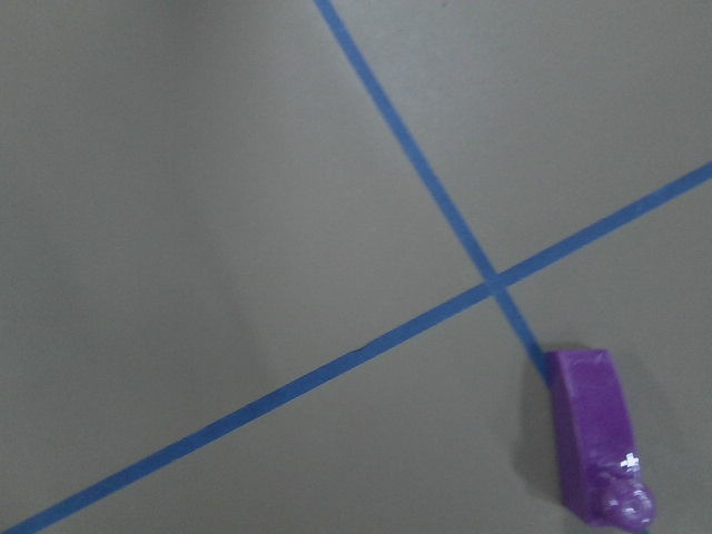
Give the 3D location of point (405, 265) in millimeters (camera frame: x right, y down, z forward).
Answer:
(31, -3, 332)

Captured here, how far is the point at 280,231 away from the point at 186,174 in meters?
0.08

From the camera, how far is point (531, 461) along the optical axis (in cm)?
31.2

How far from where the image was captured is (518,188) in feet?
1.11

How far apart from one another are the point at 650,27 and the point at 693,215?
0.435 feet

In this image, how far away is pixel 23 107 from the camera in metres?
0.36

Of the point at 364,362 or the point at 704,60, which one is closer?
the point at 364,362

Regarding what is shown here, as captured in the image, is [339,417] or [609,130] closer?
[339,417]

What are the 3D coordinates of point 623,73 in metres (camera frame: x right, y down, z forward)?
(0.179, -0.132, 0.346)

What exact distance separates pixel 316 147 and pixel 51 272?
19.2 centimetres

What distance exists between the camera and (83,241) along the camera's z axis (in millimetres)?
342

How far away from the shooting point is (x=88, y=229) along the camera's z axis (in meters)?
0.34

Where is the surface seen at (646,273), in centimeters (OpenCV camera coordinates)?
(18.3, 0.2, 32.6)

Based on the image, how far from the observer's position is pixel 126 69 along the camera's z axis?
0.36m

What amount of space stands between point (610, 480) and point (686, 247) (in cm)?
15.6

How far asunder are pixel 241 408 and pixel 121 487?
0.286 feet

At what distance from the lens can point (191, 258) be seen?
13.28 inches

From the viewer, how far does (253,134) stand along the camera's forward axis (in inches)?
13.72

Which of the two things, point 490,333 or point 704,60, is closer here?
point 490,333

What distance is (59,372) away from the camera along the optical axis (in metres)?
0.33

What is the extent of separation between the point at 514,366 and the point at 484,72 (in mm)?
195
